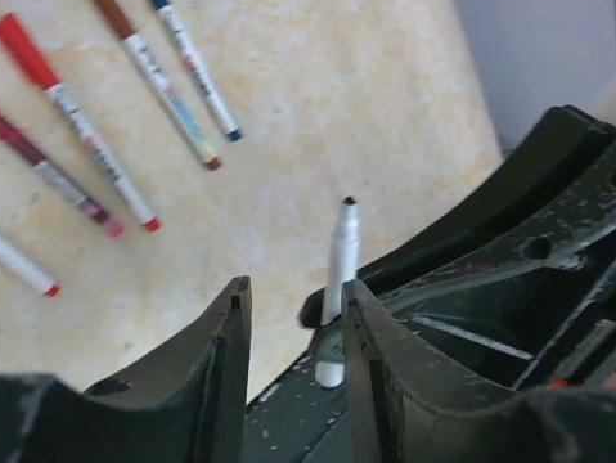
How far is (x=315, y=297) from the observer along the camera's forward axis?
180 mm

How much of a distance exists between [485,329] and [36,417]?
0.553ft

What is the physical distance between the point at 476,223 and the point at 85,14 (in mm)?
261

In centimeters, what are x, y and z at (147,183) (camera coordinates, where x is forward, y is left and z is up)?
(31.6, 10.2, 3.1)

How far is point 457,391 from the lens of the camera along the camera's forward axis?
7.1 centimetres

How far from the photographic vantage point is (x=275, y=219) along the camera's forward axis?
0.39 m

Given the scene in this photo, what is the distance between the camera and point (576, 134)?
6.68 inches

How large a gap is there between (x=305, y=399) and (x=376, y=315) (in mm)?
299

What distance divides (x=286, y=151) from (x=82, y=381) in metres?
0.22

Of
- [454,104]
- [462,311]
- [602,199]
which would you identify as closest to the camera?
[602,199]

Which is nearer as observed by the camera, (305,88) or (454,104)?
(305,88)

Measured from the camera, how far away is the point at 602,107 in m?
0.18

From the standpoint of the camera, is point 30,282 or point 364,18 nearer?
point 30,282

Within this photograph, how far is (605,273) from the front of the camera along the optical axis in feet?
0.52

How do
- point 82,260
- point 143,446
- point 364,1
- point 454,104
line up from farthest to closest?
point 454,104 > point 364,1 > point 82,260 > point 143,446

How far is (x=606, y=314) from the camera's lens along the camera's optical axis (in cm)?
16.7

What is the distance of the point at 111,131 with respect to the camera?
0.993ft

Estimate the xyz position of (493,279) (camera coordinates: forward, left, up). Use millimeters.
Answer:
(161, -59, -15)

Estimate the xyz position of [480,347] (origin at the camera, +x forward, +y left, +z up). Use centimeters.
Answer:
(18.4, -6.3, -4.2)

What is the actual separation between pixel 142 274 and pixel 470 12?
22.07 inches

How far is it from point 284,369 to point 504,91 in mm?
498

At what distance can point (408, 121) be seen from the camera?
0.53 meters

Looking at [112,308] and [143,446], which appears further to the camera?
[112,308]
